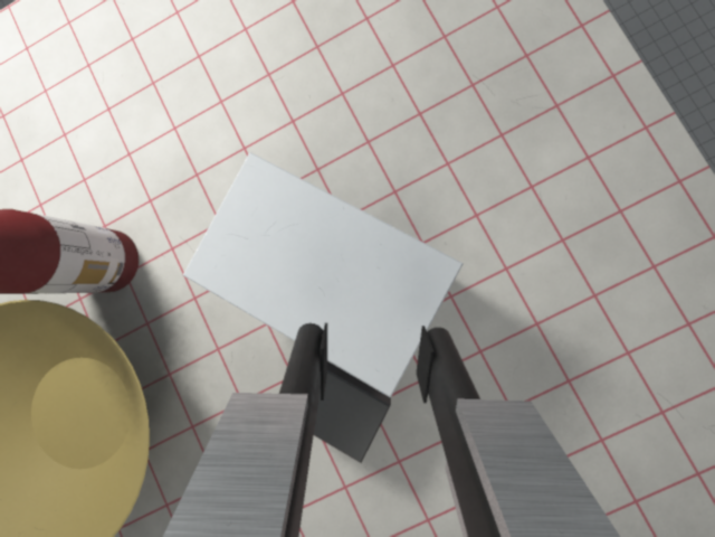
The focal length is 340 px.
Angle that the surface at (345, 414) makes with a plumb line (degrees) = 90°
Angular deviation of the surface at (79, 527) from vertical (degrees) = 47°
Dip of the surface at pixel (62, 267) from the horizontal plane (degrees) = 90°
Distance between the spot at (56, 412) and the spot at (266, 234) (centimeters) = 24.3 cm
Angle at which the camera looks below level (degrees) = 84°
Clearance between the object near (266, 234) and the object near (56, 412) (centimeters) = 7.5 cm
